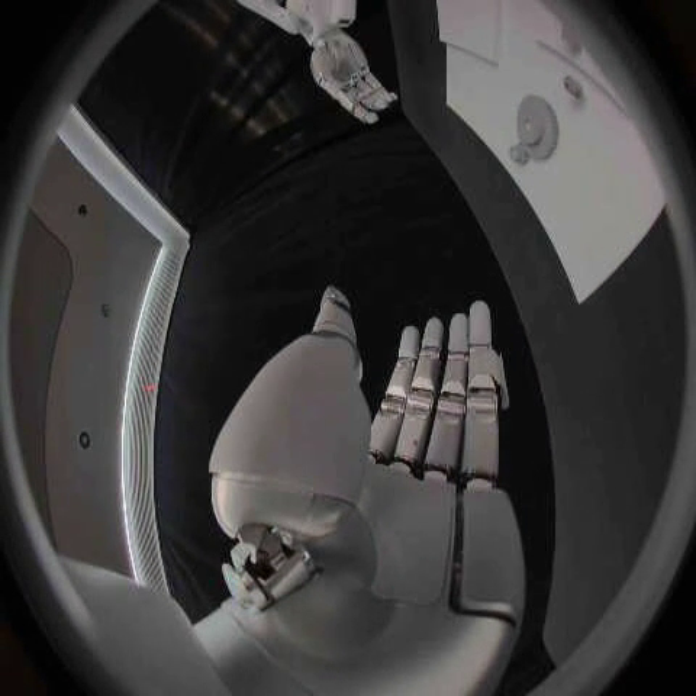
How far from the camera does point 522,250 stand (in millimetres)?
193

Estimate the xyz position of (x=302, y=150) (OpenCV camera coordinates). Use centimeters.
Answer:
(-34.9, -116.8, 112.4)

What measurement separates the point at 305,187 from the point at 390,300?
0.856 metres

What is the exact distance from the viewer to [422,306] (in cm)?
71.2

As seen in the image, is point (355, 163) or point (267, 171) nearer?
point (355, 163)

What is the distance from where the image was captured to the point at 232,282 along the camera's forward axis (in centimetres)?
104.1

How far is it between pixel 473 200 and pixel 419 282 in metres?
0.463

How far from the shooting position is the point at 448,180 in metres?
0.785

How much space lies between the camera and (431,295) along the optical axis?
71.1cm

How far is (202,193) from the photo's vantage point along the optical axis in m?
1.216

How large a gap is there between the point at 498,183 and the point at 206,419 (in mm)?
1302

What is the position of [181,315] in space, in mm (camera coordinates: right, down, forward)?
(-1293, -226, 1187)

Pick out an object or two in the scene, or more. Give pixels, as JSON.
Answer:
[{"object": "board", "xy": [624, 161]}]

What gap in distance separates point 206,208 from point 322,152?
1.133 m

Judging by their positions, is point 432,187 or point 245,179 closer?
point 432,187

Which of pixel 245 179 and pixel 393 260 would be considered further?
pixel 245 179

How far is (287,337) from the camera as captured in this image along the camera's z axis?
2.673 feet

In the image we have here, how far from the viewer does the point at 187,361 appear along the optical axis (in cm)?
104.2
